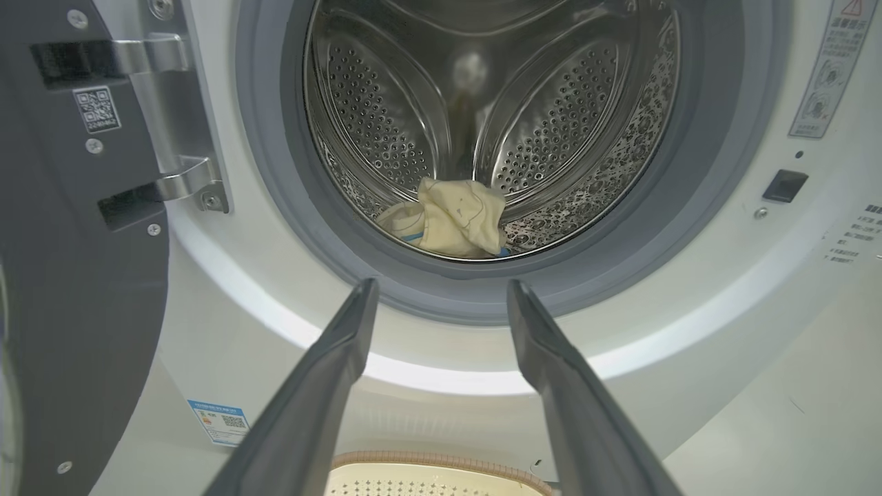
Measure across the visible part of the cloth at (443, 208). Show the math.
Physical size ≈ 7.7 cm
Edges: (440, 253), (446, 181)
Size in pixels = √((446 - 440)² + (253 - 181)²) = 72 px
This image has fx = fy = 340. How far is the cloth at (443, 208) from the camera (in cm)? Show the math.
Depth = focal length · physical size / size in pixels = 340 · 7.7 / 72 = 36.4 cm
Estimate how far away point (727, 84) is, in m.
0.21
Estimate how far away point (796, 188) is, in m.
0.22
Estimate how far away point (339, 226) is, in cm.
27.9
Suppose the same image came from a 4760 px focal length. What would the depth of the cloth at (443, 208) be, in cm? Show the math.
Depth = focal length · physical size / size in pixels = 4760 · 7.7 / 72 = 509.1 cm
